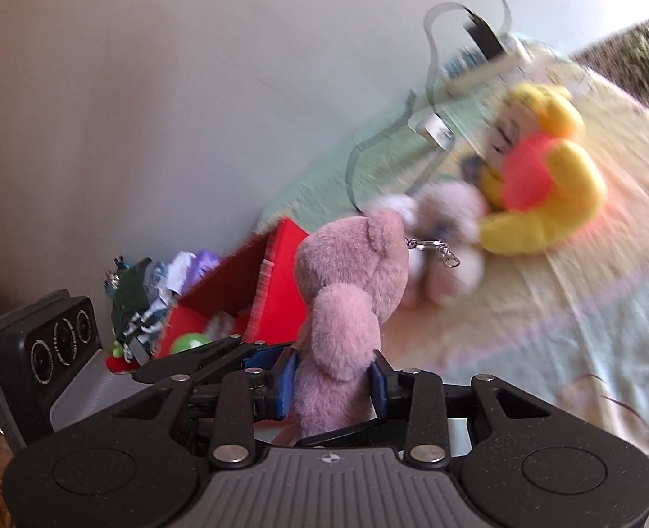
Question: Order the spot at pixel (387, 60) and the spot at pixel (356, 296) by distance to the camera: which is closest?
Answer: Should be the spot at pixel (356, 296).

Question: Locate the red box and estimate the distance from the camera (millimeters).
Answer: (261, 291), 301 mm

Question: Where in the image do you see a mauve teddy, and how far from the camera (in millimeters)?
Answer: (348, 305), 127 mm

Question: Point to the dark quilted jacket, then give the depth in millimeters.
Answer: I don't see any dark quilted jacket in this image.

